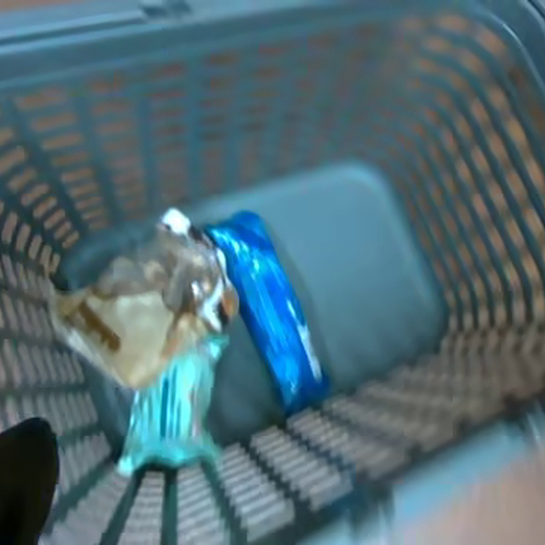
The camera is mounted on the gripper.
In gripper-forward terms, how far away is the blue packet at pixel <271, 312> from the tips, in meters? Round it. Number only. 0.33
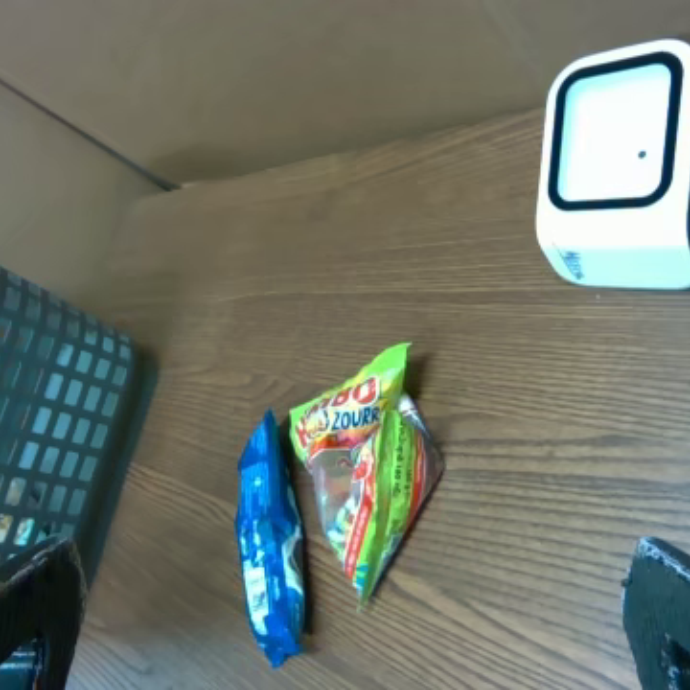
In gripper-forward terms, how far away is the blue wrapper at pixel <269, 518> from the tips, in meters? Round it. Number only. 0.31
